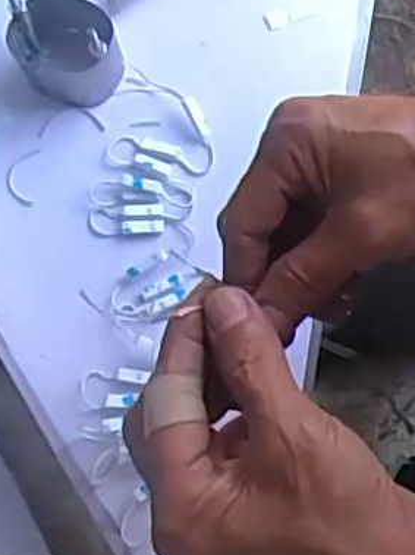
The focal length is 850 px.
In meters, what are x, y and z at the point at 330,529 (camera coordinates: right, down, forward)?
(0.039, 0.077, 0.274)

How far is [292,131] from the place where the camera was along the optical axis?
0.303 metres

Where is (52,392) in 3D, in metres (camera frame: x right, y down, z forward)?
(-0.090, 0.066, 0.529)

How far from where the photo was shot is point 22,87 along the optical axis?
565 millimetres

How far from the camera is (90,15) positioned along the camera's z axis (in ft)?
1.743

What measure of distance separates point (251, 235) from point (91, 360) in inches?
9.23

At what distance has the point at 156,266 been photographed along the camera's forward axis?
20.85 inches

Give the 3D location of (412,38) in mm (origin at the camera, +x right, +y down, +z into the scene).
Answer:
(352, -409, 1393)

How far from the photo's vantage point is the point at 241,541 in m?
0.282

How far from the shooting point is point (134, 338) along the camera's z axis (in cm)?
52.7

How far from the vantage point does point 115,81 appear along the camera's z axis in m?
0.562

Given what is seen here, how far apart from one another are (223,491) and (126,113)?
32.8cm

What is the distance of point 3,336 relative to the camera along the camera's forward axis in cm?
53.8

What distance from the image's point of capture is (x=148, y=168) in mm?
545

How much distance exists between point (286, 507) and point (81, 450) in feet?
0.849
